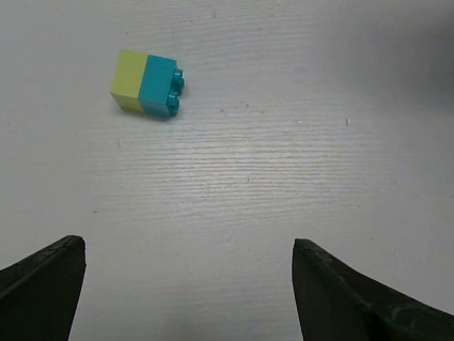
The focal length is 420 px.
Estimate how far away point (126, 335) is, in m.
0.29
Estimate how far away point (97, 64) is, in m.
0.31
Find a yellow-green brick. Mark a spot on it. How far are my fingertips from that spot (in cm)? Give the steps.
Where the fingertips would meet: pixel (186, 246), depth ~ 14.9 cm
Yellow-green brick: pixel (131, 61), depth ~ 28.1 cm
Ahead = object depth - fingertip depth = 28.1 - 14.9 = 13.2 cm
Right of the fingertips ~ -4.1 cm
Down from the fingertips ~ -10.9 cm
Distance = sqrt(ahead**2 + right**2 + down**2) = sqrt(13.2**2 + (-4.1)**2 + (-10.9)**2) = 17.6 cm
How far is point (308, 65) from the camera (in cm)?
30.8
